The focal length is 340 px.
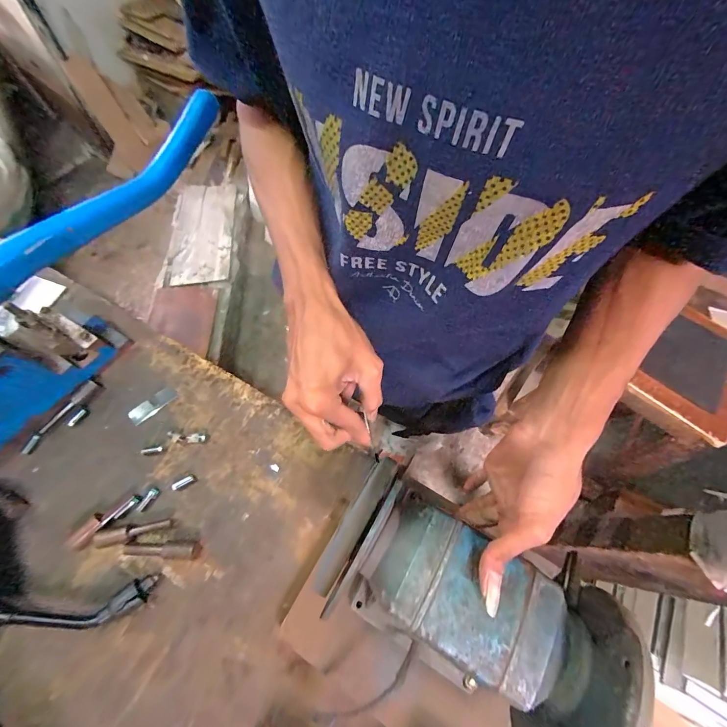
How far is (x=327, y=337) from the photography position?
0.267 m

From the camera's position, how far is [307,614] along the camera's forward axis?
1.189 feet

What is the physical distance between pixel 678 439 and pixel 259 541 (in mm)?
872

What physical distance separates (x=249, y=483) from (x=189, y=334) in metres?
0.990

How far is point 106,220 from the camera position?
1.487ft

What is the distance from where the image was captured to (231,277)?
1.435m

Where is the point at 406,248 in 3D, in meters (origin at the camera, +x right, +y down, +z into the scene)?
(0.030, -0.080, 0.239)

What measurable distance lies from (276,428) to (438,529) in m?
0.271

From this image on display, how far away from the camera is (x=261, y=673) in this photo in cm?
35.4

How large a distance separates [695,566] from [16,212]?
241.0 cm

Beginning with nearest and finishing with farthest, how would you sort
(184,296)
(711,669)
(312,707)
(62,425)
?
(312,707), (62,425), (711,669), (184,296)

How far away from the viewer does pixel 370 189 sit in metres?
0.201

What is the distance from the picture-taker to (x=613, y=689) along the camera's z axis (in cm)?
21.9

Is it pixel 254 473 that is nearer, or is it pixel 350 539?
pixel 350 539

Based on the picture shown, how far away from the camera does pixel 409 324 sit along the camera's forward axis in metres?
0.320

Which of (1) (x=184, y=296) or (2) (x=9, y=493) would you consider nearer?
(2) (x=9, y=493)

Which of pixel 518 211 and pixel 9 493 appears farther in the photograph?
pixel 9 493

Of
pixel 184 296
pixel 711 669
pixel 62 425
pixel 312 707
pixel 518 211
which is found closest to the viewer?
pixel 518 211

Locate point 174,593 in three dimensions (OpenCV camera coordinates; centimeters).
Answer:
(-21.0, 25.6, 38.0)

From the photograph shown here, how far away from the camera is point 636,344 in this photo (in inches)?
10.35

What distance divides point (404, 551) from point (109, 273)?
5.886ft

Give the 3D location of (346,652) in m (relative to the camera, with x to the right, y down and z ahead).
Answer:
(-0.018, 0.294, 0.348)
